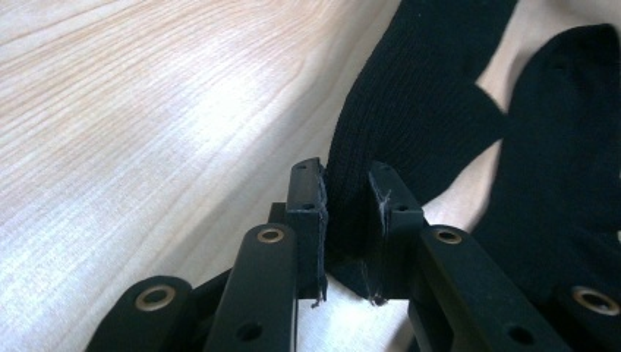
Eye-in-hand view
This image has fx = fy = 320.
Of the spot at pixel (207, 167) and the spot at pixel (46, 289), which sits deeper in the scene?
the spot at pixel (207, 167)
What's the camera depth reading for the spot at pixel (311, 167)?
10.3 cm
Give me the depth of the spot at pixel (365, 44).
18.5 cm
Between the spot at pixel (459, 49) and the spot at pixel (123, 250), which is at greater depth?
the spot at pixel (459, 49)
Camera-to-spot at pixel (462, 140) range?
16.5 cm
